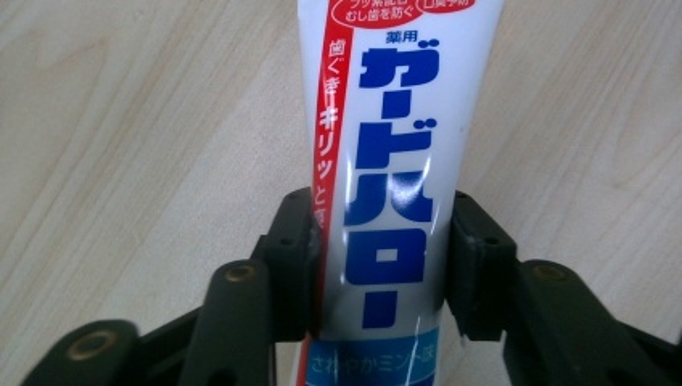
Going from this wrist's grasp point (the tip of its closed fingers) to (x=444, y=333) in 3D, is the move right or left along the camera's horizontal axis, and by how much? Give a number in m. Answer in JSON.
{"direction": "right", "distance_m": 0.026}

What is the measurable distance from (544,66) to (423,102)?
7.3 centimetres

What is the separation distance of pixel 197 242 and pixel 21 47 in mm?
87

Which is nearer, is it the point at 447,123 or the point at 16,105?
the point at 447,123

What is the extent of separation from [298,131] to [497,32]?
0.076 metres

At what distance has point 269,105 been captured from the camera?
11.7 cm

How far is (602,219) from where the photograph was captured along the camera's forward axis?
0.392ft

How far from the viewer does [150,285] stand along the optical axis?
11.7 cm

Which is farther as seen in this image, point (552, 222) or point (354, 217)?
point (552, 222)

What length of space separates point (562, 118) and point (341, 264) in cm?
9.6

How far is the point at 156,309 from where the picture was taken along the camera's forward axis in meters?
0.117

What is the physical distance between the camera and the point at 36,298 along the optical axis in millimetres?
116

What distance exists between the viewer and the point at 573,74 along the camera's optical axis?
11.9 cm

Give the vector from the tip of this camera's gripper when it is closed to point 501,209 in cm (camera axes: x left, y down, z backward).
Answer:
(-4.5, -0.2, -0.5)

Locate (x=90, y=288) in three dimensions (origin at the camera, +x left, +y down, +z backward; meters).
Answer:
(0.084, 0.032, -0.117)

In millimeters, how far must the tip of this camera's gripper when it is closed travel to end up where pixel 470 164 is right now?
39

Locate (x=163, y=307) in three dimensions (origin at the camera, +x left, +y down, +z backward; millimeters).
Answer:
(60, 39, -117)

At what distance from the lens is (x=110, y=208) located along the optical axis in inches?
4.59

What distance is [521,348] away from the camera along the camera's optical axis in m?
0.066

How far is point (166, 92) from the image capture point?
117 mm

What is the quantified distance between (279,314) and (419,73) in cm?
5.9

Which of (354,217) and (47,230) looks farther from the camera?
(47,230)

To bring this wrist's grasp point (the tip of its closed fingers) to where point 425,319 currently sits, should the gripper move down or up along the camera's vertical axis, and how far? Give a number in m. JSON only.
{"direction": "down", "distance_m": 0.020}

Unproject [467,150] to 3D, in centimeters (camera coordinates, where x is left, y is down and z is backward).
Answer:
(-4.3, -1.5, -11.9)

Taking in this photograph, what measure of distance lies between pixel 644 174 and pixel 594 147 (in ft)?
0.065
